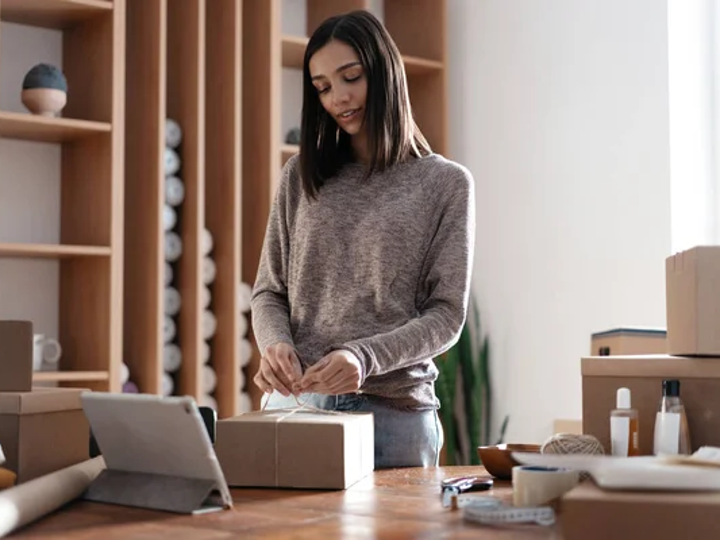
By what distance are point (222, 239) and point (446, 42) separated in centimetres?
126

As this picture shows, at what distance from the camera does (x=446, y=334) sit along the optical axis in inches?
73.1

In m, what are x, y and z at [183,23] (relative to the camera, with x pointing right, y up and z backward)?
(-0.61, 0.85, -3.72)

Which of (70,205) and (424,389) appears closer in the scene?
(424,389)

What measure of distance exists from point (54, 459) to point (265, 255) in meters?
0.76

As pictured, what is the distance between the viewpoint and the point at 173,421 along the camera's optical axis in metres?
1.30

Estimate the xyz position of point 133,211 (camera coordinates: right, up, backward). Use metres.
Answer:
(-0.77, 0.20, -3.66)

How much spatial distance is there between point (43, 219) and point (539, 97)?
181cm

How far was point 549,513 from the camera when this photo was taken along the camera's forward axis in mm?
1248

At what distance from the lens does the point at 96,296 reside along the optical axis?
3.50 m

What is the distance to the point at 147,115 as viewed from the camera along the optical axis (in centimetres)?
360

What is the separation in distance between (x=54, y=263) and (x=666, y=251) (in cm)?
203

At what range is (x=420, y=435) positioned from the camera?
1.89m

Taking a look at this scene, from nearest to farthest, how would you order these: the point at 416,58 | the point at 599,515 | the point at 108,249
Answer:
the point at 599,515, the point at 108,249, the point at 416,58

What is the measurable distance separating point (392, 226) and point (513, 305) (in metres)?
2.10

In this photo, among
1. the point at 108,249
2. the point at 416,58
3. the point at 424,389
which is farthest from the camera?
the point at 416,58

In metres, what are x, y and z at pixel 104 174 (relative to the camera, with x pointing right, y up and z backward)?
(-0.82, 0.31, -3.49)

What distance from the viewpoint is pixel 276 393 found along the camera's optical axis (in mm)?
1954

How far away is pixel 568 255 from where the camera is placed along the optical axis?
150 inches

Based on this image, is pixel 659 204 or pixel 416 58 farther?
pixel 416 58

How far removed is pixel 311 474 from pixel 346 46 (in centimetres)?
86

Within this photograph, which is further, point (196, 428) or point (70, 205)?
point (70, 205)

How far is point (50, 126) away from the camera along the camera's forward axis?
3384 mm
